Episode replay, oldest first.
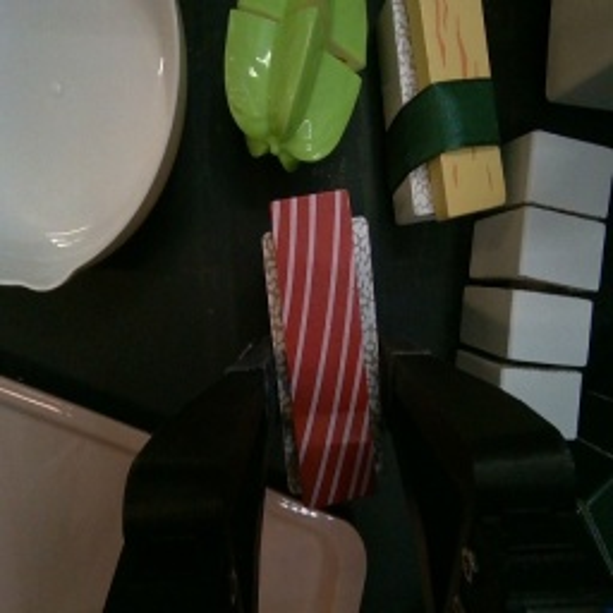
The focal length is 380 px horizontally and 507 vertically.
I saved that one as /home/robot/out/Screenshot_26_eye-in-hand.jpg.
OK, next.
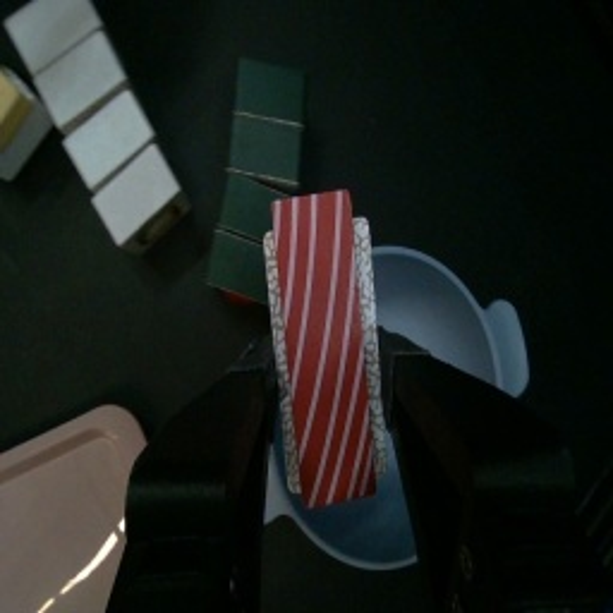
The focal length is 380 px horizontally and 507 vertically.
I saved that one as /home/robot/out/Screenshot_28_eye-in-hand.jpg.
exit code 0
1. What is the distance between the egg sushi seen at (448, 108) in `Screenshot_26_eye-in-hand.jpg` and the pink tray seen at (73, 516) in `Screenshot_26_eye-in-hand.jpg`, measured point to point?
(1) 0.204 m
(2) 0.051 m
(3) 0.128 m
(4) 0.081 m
1
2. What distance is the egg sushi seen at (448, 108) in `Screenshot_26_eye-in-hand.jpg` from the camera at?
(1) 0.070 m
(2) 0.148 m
2
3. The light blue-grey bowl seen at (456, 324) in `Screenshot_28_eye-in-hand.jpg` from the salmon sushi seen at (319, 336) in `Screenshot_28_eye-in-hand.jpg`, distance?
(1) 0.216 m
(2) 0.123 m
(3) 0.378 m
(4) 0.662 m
2
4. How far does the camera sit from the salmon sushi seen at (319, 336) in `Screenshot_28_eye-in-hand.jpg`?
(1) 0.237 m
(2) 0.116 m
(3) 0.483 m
2
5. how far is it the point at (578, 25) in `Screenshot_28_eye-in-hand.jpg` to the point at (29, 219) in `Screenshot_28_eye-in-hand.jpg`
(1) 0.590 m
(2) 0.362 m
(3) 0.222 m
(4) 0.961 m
2
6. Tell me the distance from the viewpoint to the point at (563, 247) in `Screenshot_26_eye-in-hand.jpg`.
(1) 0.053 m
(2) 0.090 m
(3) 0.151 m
3
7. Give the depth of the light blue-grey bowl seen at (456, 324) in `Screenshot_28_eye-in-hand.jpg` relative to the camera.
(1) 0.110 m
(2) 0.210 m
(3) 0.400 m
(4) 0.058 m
2
